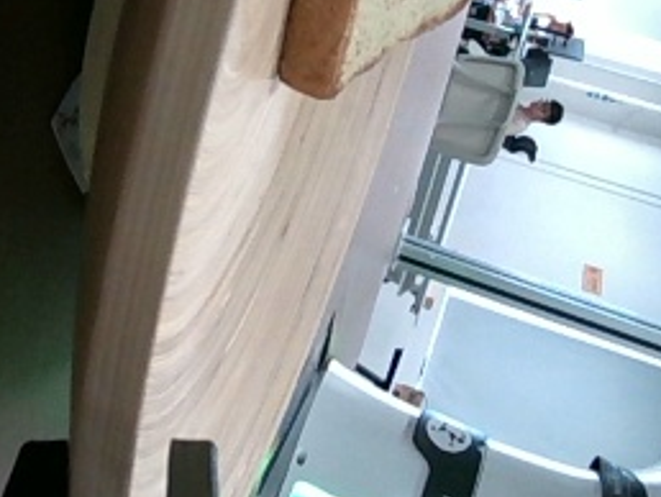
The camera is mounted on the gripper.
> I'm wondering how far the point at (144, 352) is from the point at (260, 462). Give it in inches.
7.1
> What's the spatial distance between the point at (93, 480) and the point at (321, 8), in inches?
3.0
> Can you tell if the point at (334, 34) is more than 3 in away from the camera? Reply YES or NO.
YES
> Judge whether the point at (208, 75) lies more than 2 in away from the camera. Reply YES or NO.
YES
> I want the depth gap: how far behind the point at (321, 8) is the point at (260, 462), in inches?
5.5
